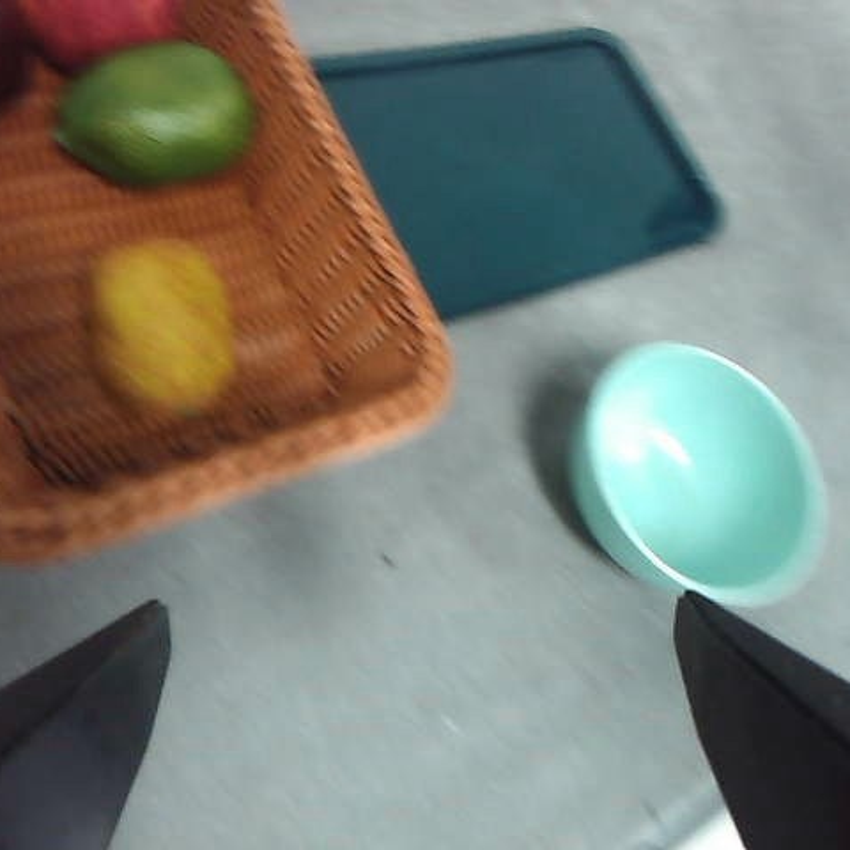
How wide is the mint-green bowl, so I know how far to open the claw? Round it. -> 13 centimeters
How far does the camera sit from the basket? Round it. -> I'd estimate 35 centimeters.
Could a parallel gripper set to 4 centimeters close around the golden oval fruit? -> no
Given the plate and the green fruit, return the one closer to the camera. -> The green fruit.
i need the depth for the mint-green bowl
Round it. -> The mint-green bowl sits about 43 centimeters away.
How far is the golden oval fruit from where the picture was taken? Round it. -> 30 centimeters or so.
